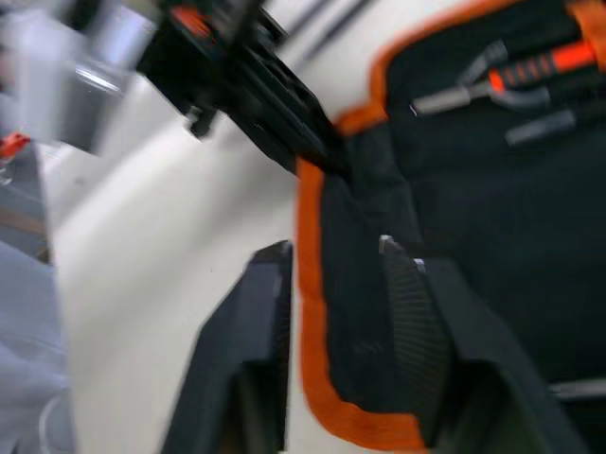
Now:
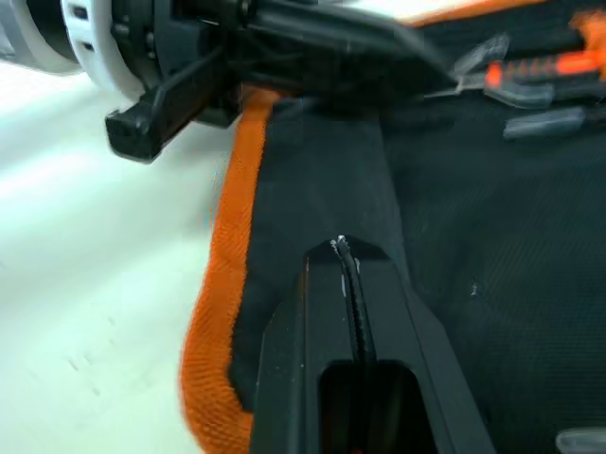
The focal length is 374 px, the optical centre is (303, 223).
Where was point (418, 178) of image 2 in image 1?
[433, 190]
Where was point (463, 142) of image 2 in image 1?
[473, 153]
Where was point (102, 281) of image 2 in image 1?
[221, 279]
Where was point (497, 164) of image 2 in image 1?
[498, 172]
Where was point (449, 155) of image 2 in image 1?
[460, 167]
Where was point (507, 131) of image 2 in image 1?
[510, 139]
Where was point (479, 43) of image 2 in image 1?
[499, 39]
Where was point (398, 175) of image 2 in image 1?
[418, 189]
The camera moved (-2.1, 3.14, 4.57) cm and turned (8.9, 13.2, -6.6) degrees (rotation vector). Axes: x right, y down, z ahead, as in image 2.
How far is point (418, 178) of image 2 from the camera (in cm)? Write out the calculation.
Same point in image 1: (433, 190)
Lens distortion: small
Without the rotation = (433, 190) rotated by (-8.9, -13.2, 6.6) degrees = (342, 258)
Shift in y = 258 - 178 = 80 px
Pixels from centre = 258 - 223 = 35 px
Depth = (focal length * move down - pixels from centre * move ahead) / shift = (374 * 3.14 - 35 * 4.57) / 80 = (1174.36 - 159.95) / 80 = 1014.41 / 80 = 12.7 cm
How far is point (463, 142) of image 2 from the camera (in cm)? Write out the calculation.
Same point in image 1: (473, 153)
Lens distortion: small
Without the rotation = (473, 153) rotated by (-8.9, -13.2, 6.6) degrees = (379, 228)
Shift in y = 228 - 142 = 86 px
Pixels from centre = 228 - 223 = 5 px
Depth = (focal length * move down - pixels from centre * move ahead) / shift = (374 * 3.14 - 5 * 4.57) / 86 = (1174.36 - 22.85) / 86 = 1151.51 / 86 = 13.4 cm
